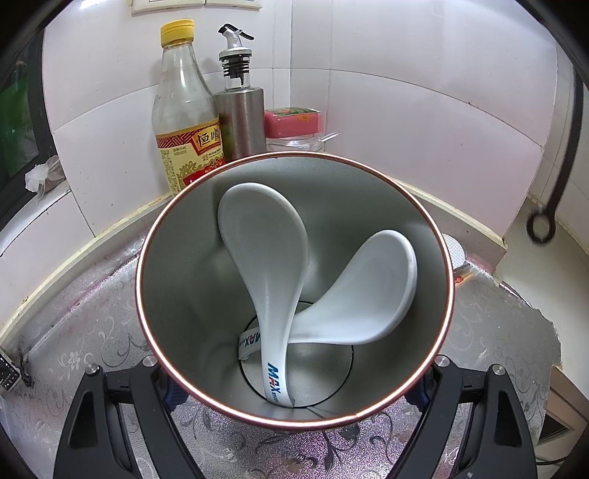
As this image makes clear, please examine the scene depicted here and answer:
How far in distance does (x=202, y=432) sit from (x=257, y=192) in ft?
0.550

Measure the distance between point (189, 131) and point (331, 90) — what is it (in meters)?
0.217

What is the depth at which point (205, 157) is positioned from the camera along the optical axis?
179 millimetres

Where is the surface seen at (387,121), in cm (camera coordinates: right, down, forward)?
(12.1, -16.9, 23.9)

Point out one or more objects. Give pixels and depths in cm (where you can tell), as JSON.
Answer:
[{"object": "steel oil dispenser", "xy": [239, 107], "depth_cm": 18.9}, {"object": "steel cup", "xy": [177, 295]}, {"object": "red-lidded jar", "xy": [295, 125], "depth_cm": 25.1}, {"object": "vinegar bottle", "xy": [184, 122], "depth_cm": 15.1}]

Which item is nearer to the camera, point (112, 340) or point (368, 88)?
point (112, 340)

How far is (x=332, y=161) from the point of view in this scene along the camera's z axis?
0.080 metres

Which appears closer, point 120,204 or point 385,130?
point 120,204

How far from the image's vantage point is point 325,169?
84mm

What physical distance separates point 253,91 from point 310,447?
0.312 metres

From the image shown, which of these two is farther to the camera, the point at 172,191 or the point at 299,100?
the point at 299,100

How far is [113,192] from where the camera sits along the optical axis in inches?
7.30

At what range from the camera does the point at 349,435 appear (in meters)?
0.121

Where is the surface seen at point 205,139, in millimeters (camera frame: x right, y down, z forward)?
(-77, -99, 170)

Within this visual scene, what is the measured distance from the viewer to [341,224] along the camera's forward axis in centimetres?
9.8

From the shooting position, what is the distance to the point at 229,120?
0.196 meters

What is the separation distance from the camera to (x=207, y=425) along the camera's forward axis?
0.123 m

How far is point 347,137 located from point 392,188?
266 millimetres
